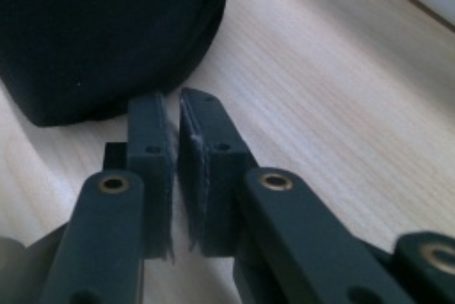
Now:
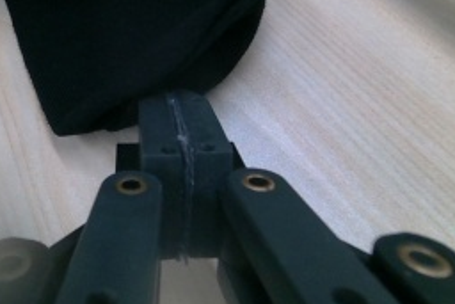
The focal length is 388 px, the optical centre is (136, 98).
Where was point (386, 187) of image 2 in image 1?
[231, 93]
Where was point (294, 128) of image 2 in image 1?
hidden
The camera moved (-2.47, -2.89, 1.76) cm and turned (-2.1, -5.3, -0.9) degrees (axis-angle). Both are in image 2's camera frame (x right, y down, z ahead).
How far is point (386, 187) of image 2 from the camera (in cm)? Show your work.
Same point in image 1: (231, 93)
Lens distortion: small
Corrected for the turn = (231, 93) rotated by (2.1, 5.3, 0.9) degrees = (270, 80)
Disparity in x = 270 - 386 = -116 px
Pixels from centre = 270 - 136 = 134 px
Depth = (focal length * move right - pixels from centre * move ahead) / disparity = (388 * (-2.47) - 134 * 1.76) / (-116) = (-958.36 - 235.84) / (-116) = -1194.2 / (-116) = 10.3 cm
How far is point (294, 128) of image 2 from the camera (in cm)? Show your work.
Same point in image 1: hidden, so can't triangulate
Estimated depth ≈ 11.2 cm
